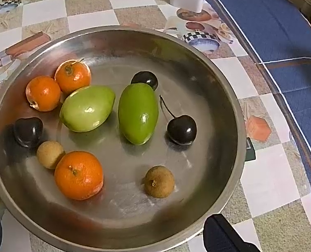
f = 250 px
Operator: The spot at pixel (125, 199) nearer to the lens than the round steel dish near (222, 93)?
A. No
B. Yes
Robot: B
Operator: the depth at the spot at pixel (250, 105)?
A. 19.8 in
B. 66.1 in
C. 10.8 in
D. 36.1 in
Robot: C
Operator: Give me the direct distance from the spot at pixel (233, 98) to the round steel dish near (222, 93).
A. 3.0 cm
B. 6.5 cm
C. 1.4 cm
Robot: C
